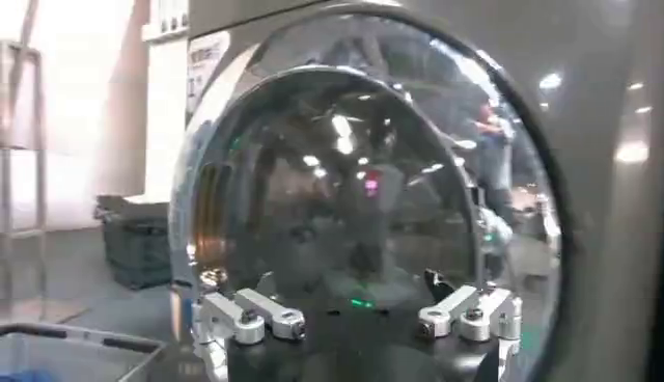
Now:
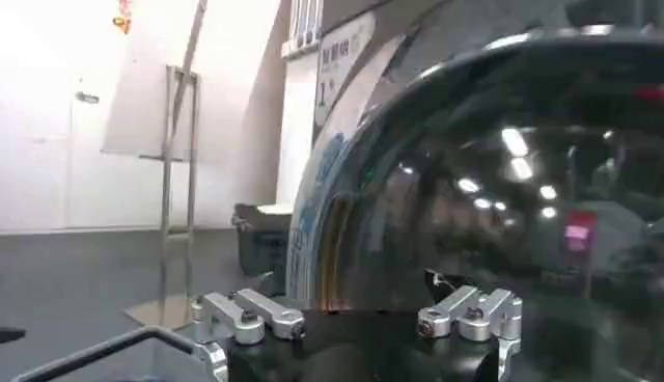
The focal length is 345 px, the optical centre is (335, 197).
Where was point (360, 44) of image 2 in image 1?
[220, 52]
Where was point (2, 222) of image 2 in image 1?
out of view
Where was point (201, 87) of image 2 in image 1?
[44, 65]
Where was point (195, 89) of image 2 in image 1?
[37, 68]
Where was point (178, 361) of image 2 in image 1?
[53, 349]
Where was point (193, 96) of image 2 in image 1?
[35, 75]
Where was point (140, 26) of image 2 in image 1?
out of view
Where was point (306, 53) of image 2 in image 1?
[172, 38]
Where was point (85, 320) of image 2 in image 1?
out of view
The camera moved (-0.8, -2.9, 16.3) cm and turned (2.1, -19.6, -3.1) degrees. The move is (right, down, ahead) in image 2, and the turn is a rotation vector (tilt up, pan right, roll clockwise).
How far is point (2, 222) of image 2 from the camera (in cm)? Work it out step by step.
Same point in image 1: out of view, so can't triangulate
Depth by eye: about 282.0 cm
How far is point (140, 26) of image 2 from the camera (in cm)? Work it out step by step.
Same point in image 1: out of view, so can't triangulate
Depth by eye: about 117.1 cm
